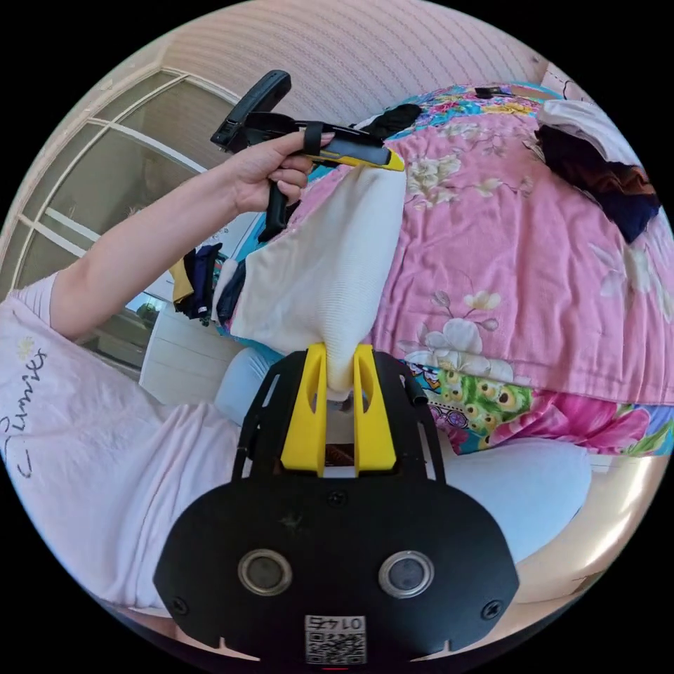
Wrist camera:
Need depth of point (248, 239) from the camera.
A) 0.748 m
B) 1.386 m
B
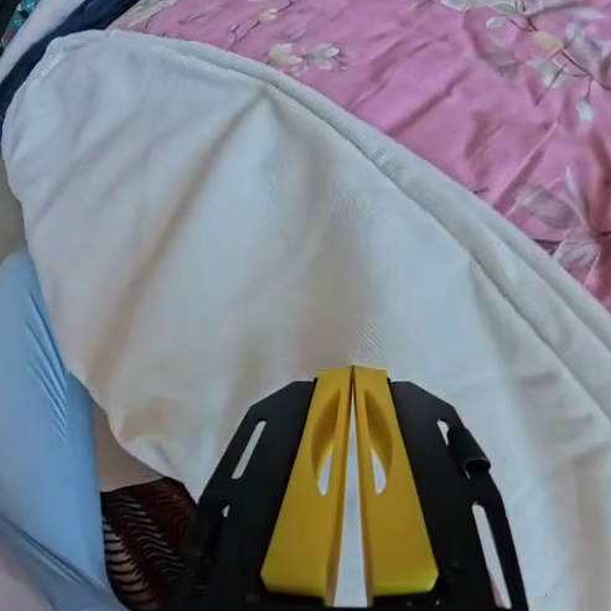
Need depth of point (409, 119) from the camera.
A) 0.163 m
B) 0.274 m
B
